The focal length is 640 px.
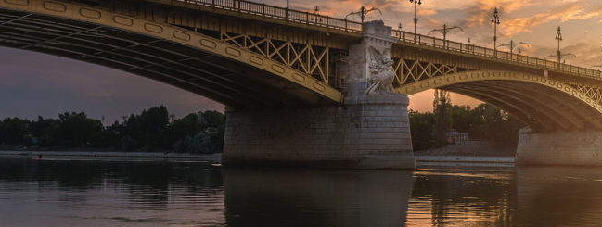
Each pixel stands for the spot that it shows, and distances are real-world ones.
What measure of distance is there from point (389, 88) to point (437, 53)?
9.44 metres

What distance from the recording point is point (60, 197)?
83.1ft

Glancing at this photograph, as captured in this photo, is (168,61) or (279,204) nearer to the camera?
(279,204)

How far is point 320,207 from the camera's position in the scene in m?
21.4

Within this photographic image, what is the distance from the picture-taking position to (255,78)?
166ft

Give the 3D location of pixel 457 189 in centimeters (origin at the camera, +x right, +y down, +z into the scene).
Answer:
(789, 383, 3176)

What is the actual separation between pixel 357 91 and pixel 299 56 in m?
5.82

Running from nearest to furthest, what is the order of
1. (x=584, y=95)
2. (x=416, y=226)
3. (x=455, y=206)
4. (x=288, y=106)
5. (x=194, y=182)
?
(x=416, y=226)
(x=455, y=206)
(x=194, y=182)
(x=288, y=106)
(x=584, y=95)

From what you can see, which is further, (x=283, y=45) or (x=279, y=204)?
(x=283, y=45)

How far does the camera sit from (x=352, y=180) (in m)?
38.1

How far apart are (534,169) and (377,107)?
104 ft

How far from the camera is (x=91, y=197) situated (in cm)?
2550

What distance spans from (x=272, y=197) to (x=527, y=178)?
94.3 feet

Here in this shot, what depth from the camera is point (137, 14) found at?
1665 inches

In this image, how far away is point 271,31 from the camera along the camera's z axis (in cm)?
4909

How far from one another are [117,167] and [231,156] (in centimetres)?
1142

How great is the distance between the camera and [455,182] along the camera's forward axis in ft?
129

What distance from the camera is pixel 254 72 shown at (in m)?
49.0

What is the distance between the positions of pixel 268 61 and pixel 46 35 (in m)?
15.0

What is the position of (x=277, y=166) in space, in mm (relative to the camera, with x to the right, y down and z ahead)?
(-2092, 4886, 59717)

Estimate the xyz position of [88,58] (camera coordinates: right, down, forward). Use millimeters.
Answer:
(-16830, -4351, 52964)

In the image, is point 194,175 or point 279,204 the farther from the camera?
point 194,175

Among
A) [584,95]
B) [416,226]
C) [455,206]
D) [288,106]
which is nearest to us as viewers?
[416,226]
